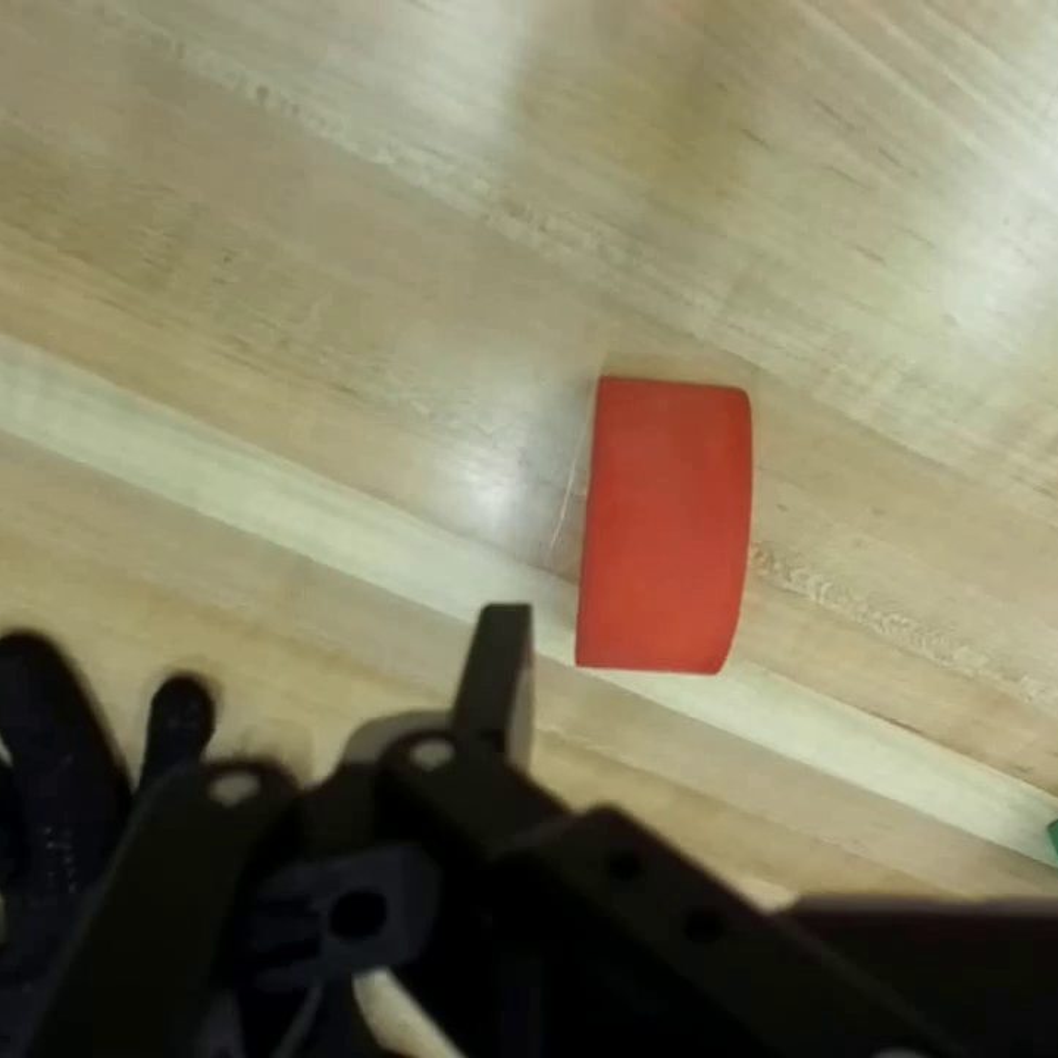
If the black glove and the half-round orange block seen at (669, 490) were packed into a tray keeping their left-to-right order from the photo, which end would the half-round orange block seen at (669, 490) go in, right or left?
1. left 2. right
2. right

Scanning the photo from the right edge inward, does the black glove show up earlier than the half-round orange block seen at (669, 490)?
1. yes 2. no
2. no

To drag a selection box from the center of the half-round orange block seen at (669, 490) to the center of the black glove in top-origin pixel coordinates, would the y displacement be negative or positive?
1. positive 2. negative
1. positive

